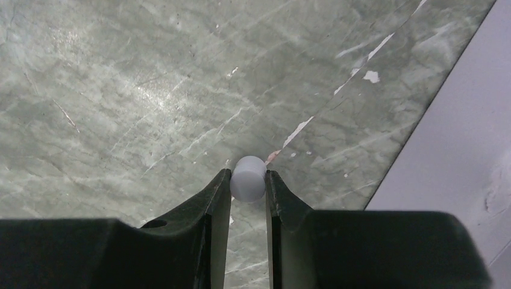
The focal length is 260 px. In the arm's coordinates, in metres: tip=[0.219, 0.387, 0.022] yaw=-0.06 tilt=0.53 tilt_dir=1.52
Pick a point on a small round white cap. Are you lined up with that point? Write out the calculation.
Small round white cap: pixel (247, 181)
Spot straight below the gripper: (250, 176)
Gap right in the image ≈ -0.001 m
Gap up in the image ≈ 0.003 m
Image right, in the arm's axes = (cos(yaw), sin(yaw)) = (cos(-0.06), sin(-0.06)) = (0.998, -0.060)
Image up, in the arm's axes = (-sin(yaw), cos(yaw)) = (0.060, 0.998)
Move = gap right × image right + gap up × image up = -0.001 × (0.998, -0.060) + 0.003 × (0.060, 0.998) = (-0.001, 0.003) m
New position = tip + move = (0.219, 0.387) + (-0.001, 0.003) = (0.218, 0.390) m
Distance to move = √((-0.001)² + 0.003²) = 0.003 m
Lined up (within 0.02 m)? 0.003 < 0.02, so yes
